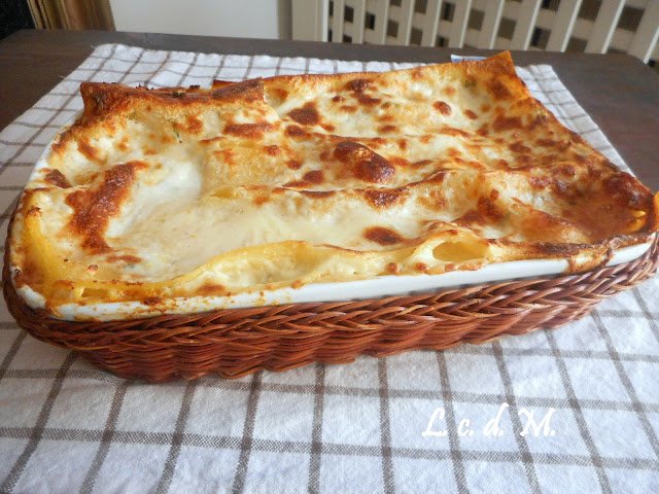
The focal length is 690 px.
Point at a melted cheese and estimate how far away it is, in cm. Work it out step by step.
Pixel: (314, 187)
Opposite edges: (21, 203), (644, 187)
Size in the image = √((644 − 21)² + (203 − 187)²) = 623 px
Actual size ≈ 31.0 cm
Distance = focal length × actual size / size in the image = 690 × 31.0 / 623 = 34.3 cm
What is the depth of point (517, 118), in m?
0.402
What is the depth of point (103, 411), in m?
0.303
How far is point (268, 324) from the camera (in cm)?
27.8
